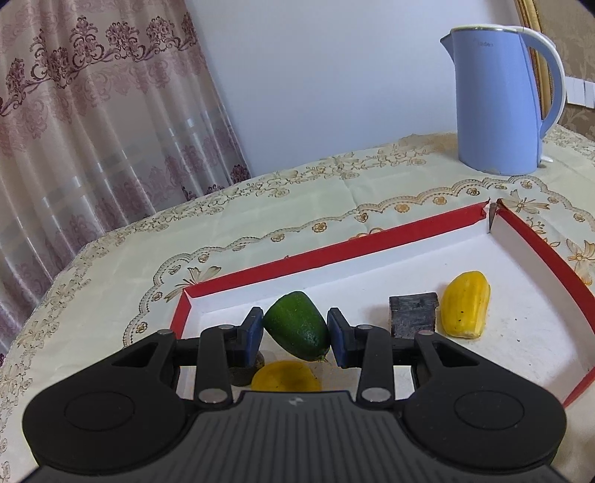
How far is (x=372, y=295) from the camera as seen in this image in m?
0.226

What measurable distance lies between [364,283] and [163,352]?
0.629 ft

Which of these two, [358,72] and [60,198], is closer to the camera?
[60,198]

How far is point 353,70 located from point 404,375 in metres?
1.109

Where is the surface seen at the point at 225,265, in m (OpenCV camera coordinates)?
(-0.085, 0.023, 0.330)

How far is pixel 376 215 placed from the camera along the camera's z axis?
1.072ft

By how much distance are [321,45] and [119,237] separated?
0.987 metres

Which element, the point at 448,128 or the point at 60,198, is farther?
the point at 448,128

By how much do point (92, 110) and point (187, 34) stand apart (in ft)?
1.977

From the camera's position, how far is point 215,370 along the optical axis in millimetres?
69

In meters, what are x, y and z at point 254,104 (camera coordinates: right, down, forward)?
(-0.183, -0.628, 1.112)

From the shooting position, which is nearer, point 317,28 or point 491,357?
point 491,357

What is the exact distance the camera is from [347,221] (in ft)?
1.089

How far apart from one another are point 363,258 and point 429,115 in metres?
1.026

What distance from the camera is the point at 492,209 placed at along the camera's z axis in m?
0.227

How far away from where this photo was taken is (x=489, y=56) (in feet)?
0.806

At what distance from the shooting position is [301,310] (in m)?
0.136

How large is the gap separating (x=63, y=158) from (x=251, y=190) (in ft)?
2.136

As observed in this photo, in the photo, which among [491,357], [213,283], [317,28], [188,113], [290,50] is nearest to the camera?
[491,357]

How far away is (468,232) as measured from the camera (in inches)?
9.32

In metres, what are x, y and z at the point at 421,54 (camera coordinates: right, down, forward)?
(0.490, -0.753, 0.814)

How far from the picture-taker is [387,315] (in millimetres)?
205

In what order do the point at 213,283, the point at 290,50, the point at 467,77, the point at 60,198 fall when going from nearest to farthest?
the point at 213,283 → the point at 467,77 → the point at 60,198 → the point at 290,50
